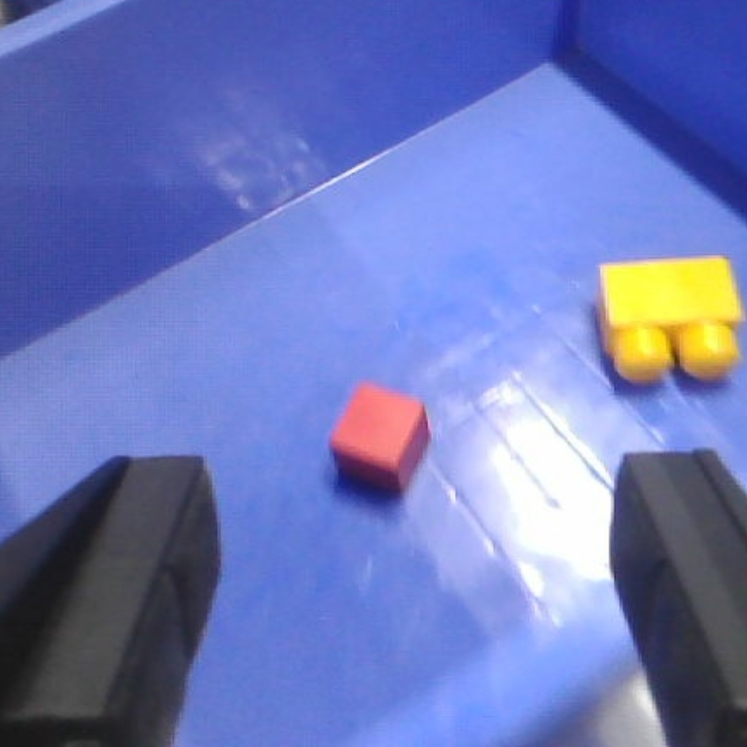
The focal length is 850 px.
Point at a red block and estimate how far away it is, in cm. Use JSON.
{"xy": [380, 435], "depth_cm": 38.2}
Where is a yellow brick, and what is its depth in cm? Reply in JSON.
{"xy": [670, 311], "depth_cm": 40.1}
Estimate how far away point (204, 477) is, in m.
0.11
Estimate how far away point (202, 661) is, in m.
0.37
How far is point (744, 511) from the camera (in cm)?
9.8
